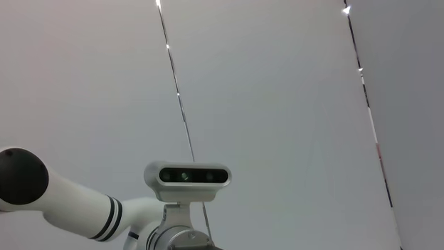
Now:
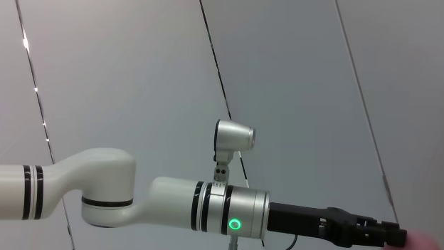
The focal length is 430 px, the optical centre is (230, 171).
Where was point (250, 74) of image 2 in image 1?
[387, 22]
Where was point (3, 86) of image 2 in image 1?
[141, 50]
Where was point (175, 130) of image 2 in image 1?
[300, 88]
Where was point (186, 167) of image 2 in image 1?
[311, 127]
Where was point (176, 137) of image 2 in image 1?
[301, 95]
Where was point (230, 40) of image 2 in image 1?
out of view
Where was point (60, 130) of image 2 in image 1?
[190, 91]
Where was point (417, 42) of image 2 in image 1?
out of view
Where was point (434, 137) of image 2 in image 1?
out of view
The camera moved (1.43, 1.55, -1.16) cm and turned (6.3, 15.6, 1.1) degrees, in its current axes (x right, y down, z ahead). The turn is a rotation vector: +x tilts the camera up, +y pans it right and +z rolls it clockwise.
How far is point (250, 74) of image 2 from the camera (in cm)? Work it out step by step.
In image 1: (387, 22)
Lens distortion: small
Without the rotation = (387, 22) rotated by (-6.3, -15.6, -1.1) degrees = (259, 79)
Shift in x = 259 - 250 = 9 px, too small to triangulate
Estimated depth: about 91.5 cm
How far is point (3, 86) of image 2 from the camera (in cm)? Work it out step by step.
In image 1: (141, 50)
Lens distortion: small
Without the rotation = (141, 50) rotated by (-6.3, -15.6, -1.1) degrees = (10, 93)
Shift in x = 10 - 3 = 7 px, too small to triangulate
Estimated depth: about 82.0 cm
